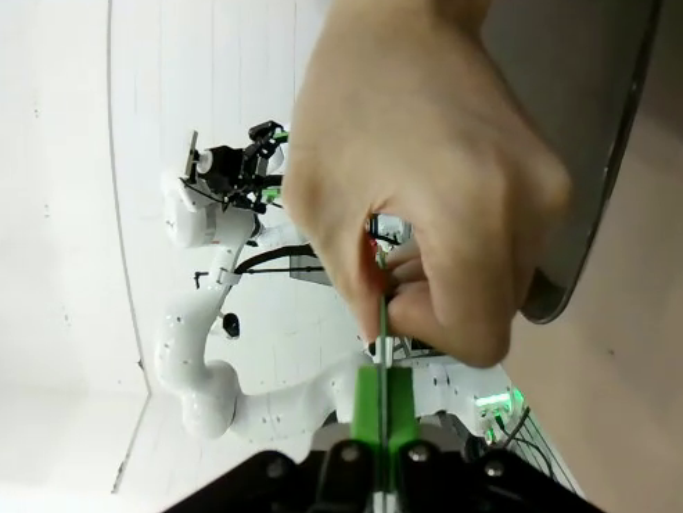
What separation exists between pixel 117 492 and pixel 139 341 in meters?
1.161

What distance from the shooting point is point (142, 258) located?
10.693 ft

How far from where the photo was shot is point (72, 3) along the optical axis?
2.623 m

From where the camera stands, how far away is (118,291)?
10.903 feet

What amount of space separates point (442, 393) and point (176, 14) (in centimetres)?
276.3

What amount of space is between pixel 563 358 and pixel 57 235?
3.445 meters

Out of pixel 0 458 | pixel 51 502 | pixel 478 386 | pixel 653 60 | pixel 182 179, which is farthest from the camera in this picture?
pixel 0 458

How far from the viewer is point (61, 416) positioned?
10.664ft

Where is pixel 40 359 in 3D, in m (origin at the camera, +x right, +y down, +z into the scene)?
(-2.424, 0.813, 3.452)

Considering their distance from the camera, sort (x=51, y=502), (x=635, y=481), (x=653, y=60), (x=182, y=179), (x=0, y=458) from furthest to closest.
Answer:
(x=0, y=458)
(x=51, y=502)
(x=182, y=179)
(x=635, y=481)
(x=653, y=60)

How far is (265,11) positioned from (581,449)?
9.612ft

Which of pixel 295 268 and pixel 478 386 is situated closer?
pixel 478 386

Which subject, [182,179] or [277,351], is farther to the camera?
[277,351]

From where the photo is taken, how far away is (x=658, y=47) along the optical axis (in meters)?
0.381

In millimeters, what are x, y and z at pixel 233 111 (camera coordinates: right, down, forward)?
(-679, -895, 2973)

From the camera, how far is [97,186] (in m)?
3.061

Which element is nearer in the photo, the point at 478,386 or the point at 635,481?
the point at 635,481

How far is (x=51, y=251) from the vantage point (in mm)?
3180

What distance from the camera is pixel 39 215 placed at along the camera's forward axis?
3.086m

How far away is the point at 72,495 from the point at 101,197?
6.387 ft

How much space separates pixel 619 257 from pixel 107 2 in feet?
10.665

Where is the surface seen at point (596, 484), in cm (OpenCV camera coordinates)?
(29.7, 27.1, 49.4)

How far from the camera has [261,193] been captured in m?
0.802
